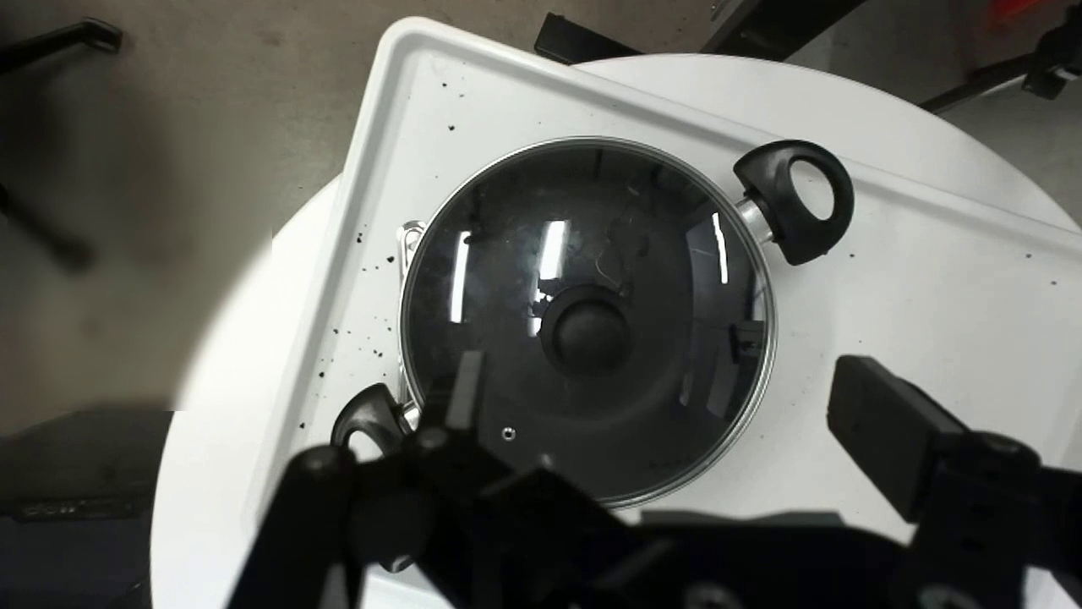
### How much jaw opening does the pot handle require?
5.8 cm

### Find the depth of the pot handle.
40.0 cm

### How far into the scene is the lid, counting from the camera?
46.5 cm

